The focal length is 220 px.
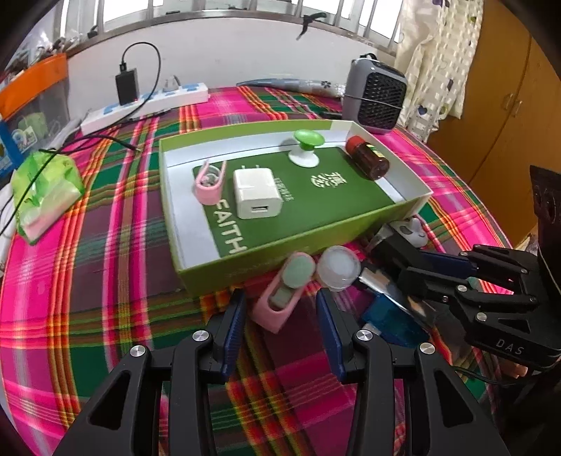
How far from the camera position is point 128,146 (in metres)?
0.194

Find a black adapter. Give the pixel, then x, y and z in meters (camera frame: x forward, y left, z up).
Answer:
[127, 87], at (0.237, 0.268, 0.266)

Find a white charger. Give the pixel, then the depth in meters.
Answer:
(257,196), 0.154 meters

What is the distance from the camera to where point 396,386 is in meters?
0.103

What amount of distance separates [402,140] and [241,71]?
468 millimetres

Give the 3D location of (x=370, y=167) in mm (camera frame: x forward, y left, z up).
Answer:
(214, -100, 78)

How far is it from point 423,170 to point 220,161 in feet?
1.008

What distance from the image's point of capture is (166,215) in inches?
4.54

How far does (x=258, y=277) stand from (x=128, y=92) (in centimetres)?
39.8

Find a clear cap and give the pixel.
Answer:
(338, 268)

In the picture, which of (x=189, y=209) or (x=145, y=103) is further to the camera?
(x=145, y=103)

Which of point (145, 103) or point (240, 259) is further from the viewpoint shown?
point (145, 103)

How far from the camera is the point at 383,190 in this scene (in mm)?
220

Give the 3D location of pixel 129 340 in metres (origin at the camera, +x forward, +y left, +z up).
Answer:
(0.099, 0.093, -0.063)

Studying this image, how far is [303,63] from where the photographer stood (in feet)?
1.658

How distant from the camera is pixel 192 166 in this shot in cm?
19.6

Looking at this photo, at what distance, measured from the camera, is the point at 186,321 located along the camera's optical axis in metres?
0.115

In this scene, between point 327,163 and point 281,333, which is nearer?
point 281,333

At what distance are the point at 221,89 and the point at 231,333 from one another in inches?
19.33

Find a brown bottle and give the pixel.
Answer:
[366,161]

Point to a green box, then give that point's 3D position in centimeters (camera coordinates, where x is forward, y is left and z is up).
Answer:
[354, 225], at (14.2, -5.2, 0.9)

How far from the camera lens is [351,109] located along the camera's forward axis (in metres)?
0.285

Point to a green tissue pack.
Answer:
(46, 189)
